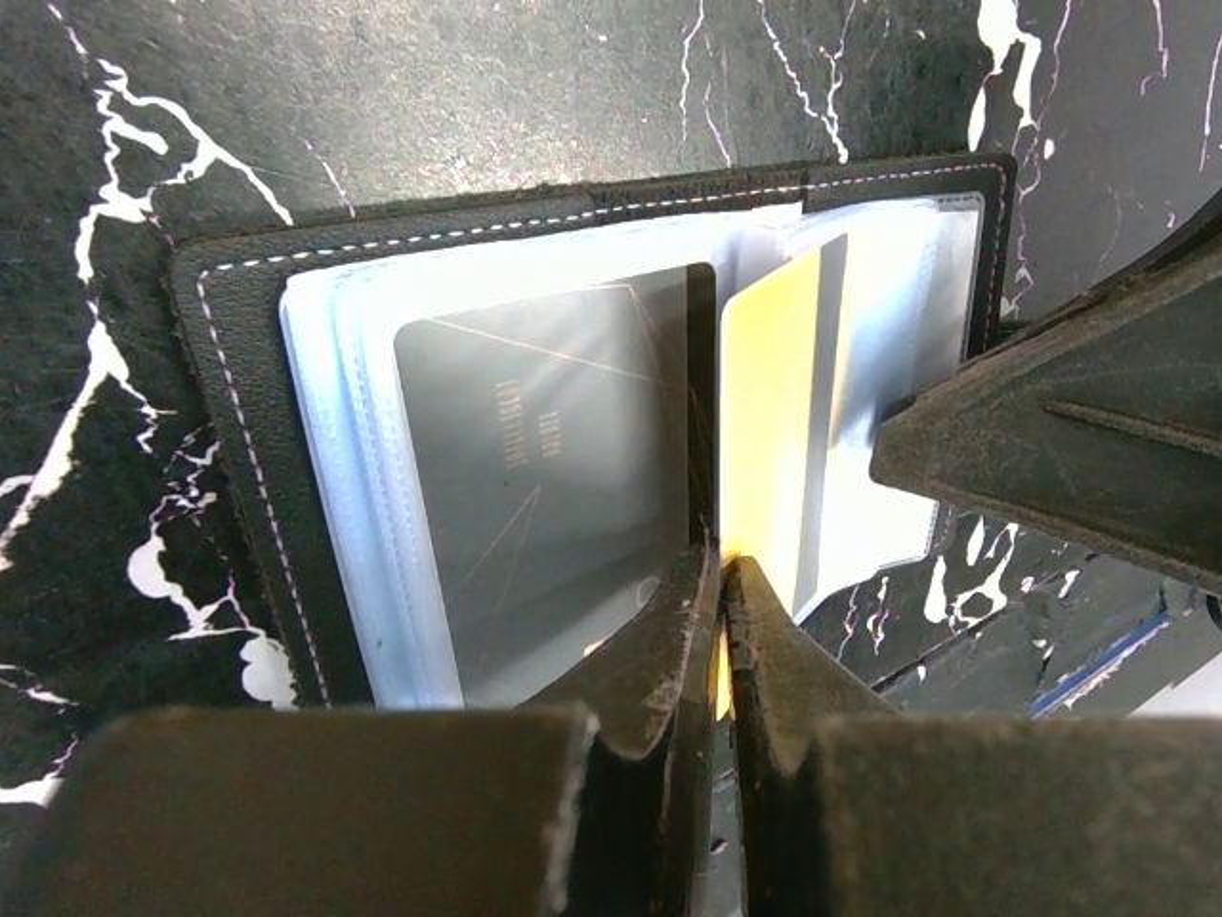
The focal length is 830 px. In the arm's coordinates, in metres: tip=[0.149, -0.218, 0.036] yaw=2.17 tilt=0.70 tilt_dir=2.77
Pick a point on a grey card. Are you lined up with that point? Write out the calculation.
Grey card: at (543, 478)
Going straight down, the gripper lands at: (680, 530)
Error right in the picture ≈ -0.027 m
Error up in the picture ≈ 0.021 m
Picture right, in the arm's axes = (cos(yaw), sin(yaw)) = (cos(2.17), sin(2.17)) = (-0.564, 0.826)
Picture up, in the arm's axes = (-sin(yaw), cos(yaw)) = (-0.826, -0.564)
Move = error right * picture right + error up * picture up = -0.027 * (-0.564, 0.826) + 0.021 * (-0.826, -0.564) = (-0.002, -0.034) m
New position = tip + move = (0.149, -0.218) + (-0.002, -0.034) = (0.147, -0.252) m
Distance to move = sqrt((-0.002)^2 + (-0.034)^2) = 0.034 m
Lined up (within 0.02 m)? 0.034 >= 0.02, so no
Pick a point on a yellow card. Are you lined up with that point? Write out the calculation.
Yellow card: at (772, 409)
Going straight down, the gripper lands at: (680, 530)
Error right in the picture ≈ 0.020 m
Error up in the picture ≈ 0.021 m
Picture right, in the arm's axes = (cos(yaw), sin(yaw)) = (cos(2.17), sin(2.17)) = (-0.564, 0.826)
Picture up, in the arm's axes = (-sin(yaw), cos(yaw)) = (-0.826, -0.564)
Move = error right * picture right + error up * picture up = 0.020 * (-0.564, 0.826) + 0.021 * (-0.826, -0.564) = (-0.029, 0.005) m
New position = tip + move = (0.149, -0.218) + (-0.029, 0.005) = (0.120, -0.213) m
Distance to move = sqrt((-0.029)^2 + 0.005^2) = 0.029 m
Lined up (within 0.02 m)? 0.029 >= 0.02, so no
